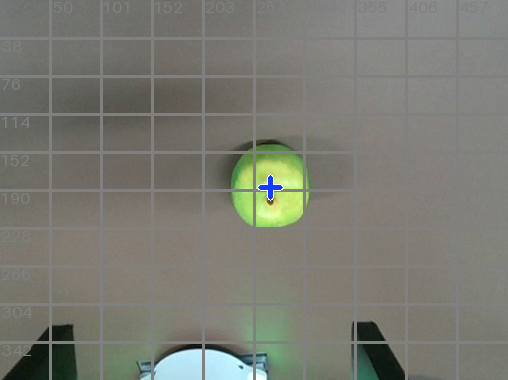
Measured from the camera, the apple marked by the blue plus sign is 43.8 centimetres away.
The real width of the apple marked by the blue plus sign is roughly 7.4 centimetres.
